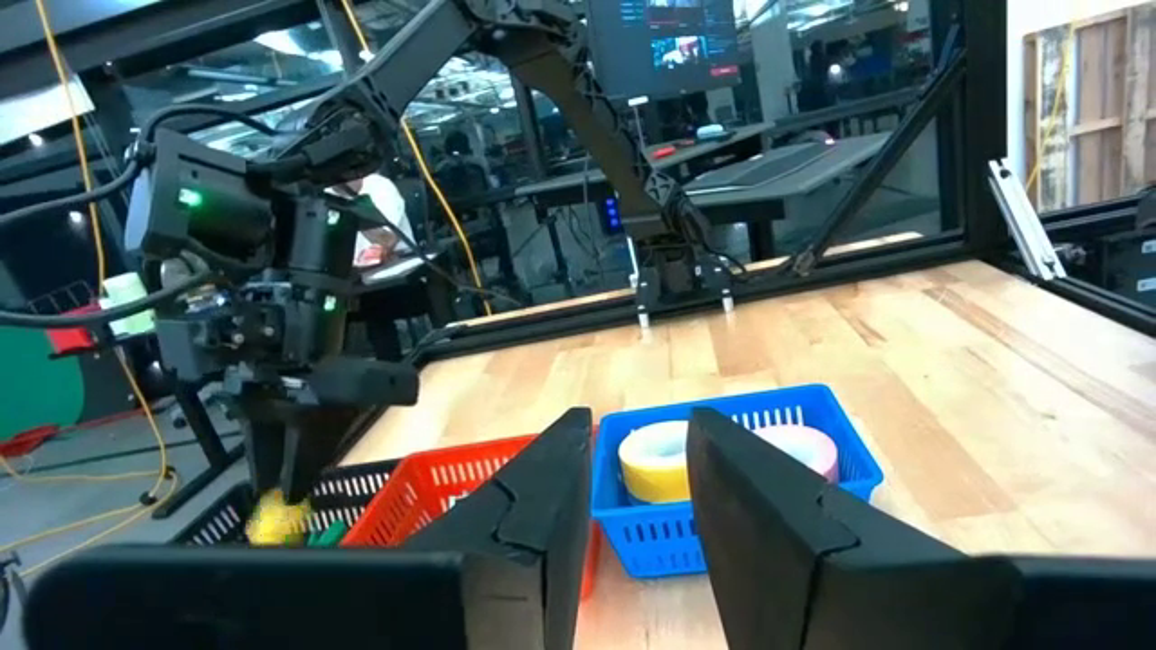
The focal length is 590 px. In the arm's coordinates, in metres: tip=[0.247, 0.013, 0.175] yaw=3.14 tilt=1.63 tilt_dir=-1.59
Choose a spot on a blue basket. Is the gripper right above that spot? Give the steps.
Blue basket: at (652, 533)
Where the gripper would land: below the picture
Offset right in the picture ~ -0.004 m
Offset up in the picture ~ 0.172 m
Picture right, in the arm's axes = (cos(yaw), sin(yaw)) = (cos(3.14), sin(3.14)) = (-1.000, 0.002)
Picture up, in the arm's axes = (-sin(yaw), cos(yaw)) = (-0.002, -1.000)
Move = offset right * picture right + offset up * picture up = -0.004 * (-1.000, 0.002) + 0.172 * (-0.002, -1.000) = (0.004, -0.172) m
Target = tip + move = (0.247, 0.013) + (0.004, -0.172) = (0.251, -0.159) m
Length of the move = sqrt(0.004**2 + (-0.172)**2) = 0.172 m
Lined up (within 0.02 m)? 0.172 >= 0.02, so no
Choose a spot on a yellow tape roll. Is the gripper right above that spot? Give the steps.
Yellow tape roll: at (652, 450)
Where the gripper would land: below the picture
Offset right in the picture ~ 0.005 m
Offset up in the picture ~ 0.233 m
Picture right, in the arm's axes = (cos(yaw), sin(yaw)) = (cos(3.14), sin(3.14)) = (-1.000, 0.002)
Picture up, in the arm's axes = (-sin(yaw), cos(yaw)) = (-0.002, -1.000)
Move = offset right * picture right + offset up * picture up = 0.005 * (-1.000, 0.002) + 0.233 * (-0.002, -1.000) = (-0.005, -0.233) m
Target = tip + move = (0.247, 0.013) + (-0.005, -0.233) = (0.242, -0.220) m
Length of the move = sqrt((-0.005)**2 + (-0.233)**2) = 0.233 m
Lined up (within 0.02 m)? 0.233 >= 0.02, so no
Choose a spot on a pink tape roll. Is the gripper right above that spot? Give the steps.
Pink tape roll: at (797, 439)
Where the gripper would land: below the picture
Offset right in the picture ~ 0.089 m
Offset up in the picture ~ 0.211 m
Picture right, in the arm's axes = (cos(yaw), sin(yaw)) = (cos(3.14), sin(3.14)) = (-1.000, 0.002)
Picture up, in the arm's axes = (-sin(yaw), cos(yaw)) = (-0.002, -1.000)
Move = offset right * picture right + offset up * picture up = 0.089 * (-1.000, 0.002) + 0.211 * (-0.002, -1.000) = (-0.089, -0.211) m
Target = tip + move = (0.247, 0.013) + (-0.089, -0.211) = (0.158, -0.198) m
Length of the move = sqrt((-0.089)**2 + (-0.211)**2) = 0.229 m
Lined up (within 0.02 m)? 0.229 >= 0.02, so no
